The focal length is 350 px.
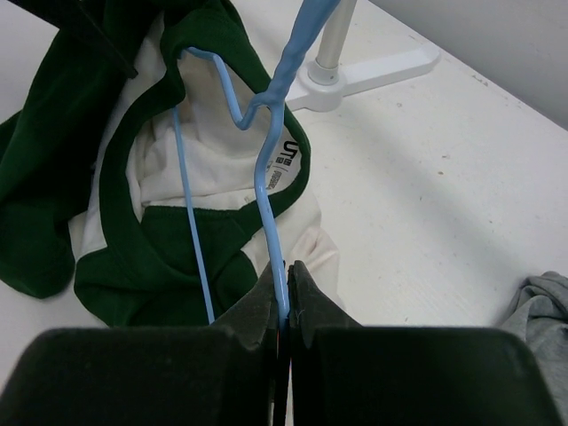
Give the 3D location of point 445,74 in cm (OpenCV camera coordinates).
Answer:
(21.6, -19.4, 47.7)

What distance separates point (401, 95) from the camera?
0.44 m

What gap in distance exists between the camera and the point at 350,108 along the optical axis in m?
0.41

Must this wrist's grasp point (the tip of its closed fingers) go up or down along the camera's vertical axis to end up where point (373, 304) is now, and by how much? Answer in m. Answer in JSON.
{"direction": "down", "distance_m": 0.050}

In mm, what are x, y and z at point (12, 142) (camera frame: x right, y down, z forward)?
(-169, -45, 211)

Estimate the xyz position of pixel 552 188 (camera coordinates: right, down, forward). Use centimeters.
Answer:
(29.4, -3.0, 38.4)

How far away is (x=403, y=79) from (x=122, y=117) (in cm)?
35.7

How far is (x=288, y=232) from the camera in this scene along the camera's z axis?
248 mm

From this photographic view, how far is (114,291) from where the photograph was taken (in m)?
0.22

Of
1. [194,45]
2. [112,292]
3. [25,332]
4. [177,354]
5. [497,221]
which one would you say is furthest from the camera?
[497,221]

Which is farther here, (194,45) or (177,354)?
(194,45)

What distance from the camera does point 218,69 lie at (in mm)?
194

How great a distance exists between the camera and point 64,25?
156 mm

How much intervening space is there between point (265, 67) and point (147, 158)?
24.9cm

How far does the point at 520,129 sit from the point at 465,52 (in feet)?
0.60

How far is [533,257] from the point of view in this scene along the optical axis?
1.082 ft

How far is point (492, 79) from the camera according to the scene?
531 millimetres

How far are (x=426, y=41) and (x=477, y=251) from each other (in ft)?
1.16

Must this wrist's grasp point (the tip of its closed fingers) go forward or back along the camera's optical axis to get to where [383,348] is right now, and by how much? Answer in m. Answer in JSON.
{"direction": "back", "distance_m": 0.115}

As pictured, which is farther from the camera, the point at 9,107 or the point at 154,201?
the point at 9,107

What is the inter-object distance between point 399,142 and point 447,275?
6.35 inches

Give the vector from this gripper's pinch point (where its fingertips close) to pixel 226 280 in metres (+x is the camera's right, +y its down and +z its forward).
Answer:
(-0.035, 0.016, 0.062)

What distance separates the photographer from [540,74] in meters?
0.48

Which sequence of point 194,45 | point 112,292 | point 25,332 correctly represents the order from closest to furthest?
point 194,45 → point 112,292 → point 25,332

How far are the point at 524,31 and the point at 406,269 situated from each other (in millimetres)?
409

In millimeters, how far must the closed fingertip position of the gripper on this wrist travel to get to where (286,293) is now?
40
